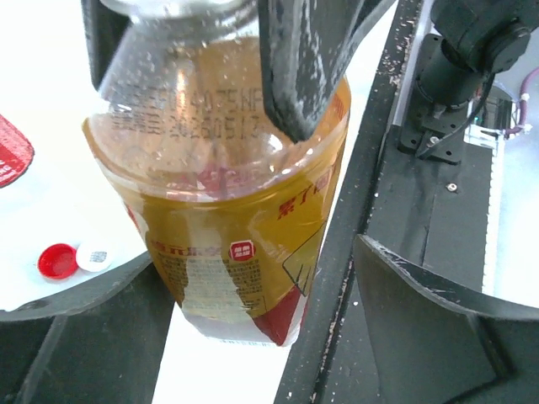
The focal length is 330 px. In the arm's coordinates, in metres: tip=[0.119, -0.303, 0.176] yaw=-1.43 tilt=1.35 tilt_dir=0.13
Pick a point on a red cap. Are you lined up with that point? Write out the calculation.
Red cap: at (58, 262)
Going straight down, the gripper lands at: (268, 243)
Error right in the image ≈ -0.190 m
Error up in the image ≈ 0.039 m (as if seen from straight overhead; perspective puts the point's pixel below the landing spot)
Image right, in the arm's axes = (cos(yaw), sin(yaw)) = (cos(-1.43), sin(-1.43)) = (0.140, -0.990)
Image up, in the arm's axes = (-sin(yaw), cos(yaw)) = (0.990, 0.140)
Move = error right × image right + error up × image up = -0.190 × (0.140, -0.990) + 0.039 × (0.990, 0.140) = (0.012, 0.194) m
Target = tip + move = (0.119, -0.303) + (0.012, 0.194) = (0.131, -0.109) m
Length of the move = √(0.012² + 0.194²) = 0.194 m
Lined up (within 0.02 m)? 0.194 ≥ 0.02, so no
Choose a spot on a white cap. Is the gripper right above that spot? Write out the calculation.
White cap: at (97, 255)
Going straight down, the gripper lands at: (268, 243)
Error right in the image ≈ -0.158 m
Error up in the image ≈ 0.047 m (as if seen from straight overhead; perspective puts the point's pixel below the landing spot)
Image right, in the arm's axes = (cos(yaw), sin(yaw)) = (cos(-1.43), sin(-1.43)) = (0.140, -0.990)
Image up, in the arm's axes = (-sin(yaw), cos(yaw)) = (0.990, 0.140)
Move = error right × image right + error up × image up = -0.158 × (0.140, -0.990) + 0.047 × (0.990, 0.140) = (0.024, 0.163) m
Target = tip + move = (0.119, -0.303) + (0.024, 0.163) = (0.143, -0.140) m
Length of the move = √(0.024² + 0.163²) = 0.165 m
Lined up (within 0.02 m)? 0.165 ≥ 0.02, so no
